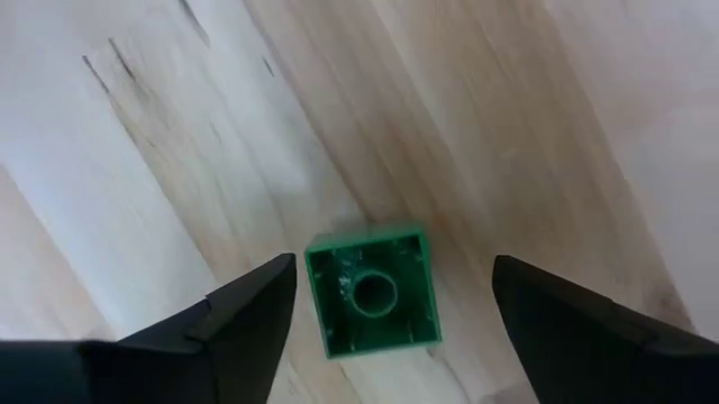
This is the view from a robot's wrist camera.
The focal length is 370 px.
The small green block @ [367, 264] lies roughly 0.013 m from the fingertips.
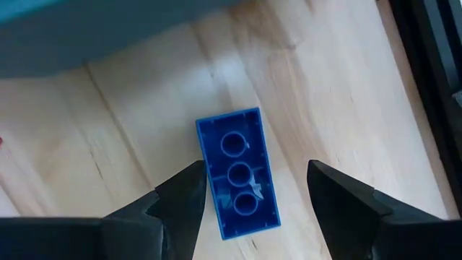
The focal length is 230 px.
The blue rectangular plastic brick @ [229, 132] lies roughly 0.023 m from the fingertips.
